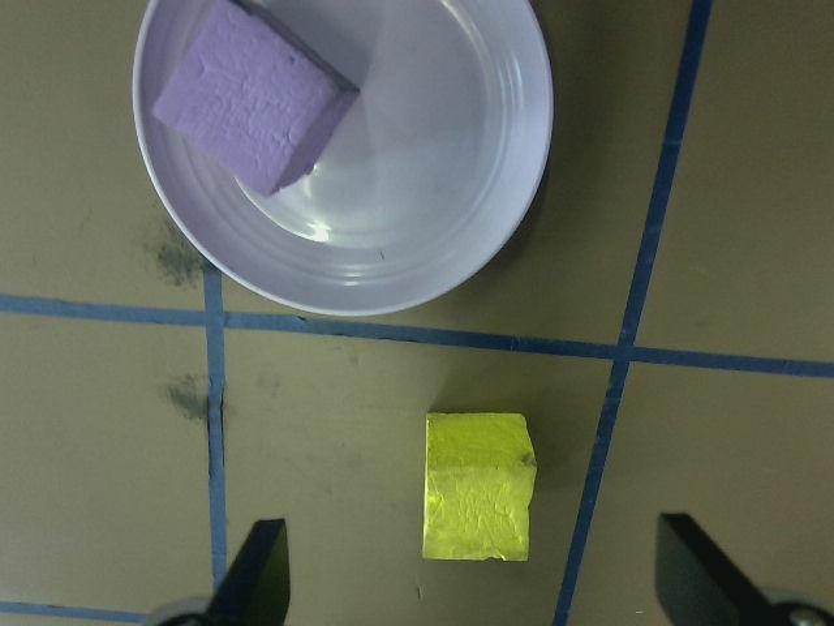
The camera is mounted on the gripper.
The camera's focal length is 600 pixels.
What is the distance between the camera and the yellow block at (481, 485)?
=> Around 32.0 cm
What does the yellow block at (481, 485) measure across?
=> Around 5.9 cm
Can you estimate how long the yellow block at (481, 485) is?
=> Around 8.2 cm
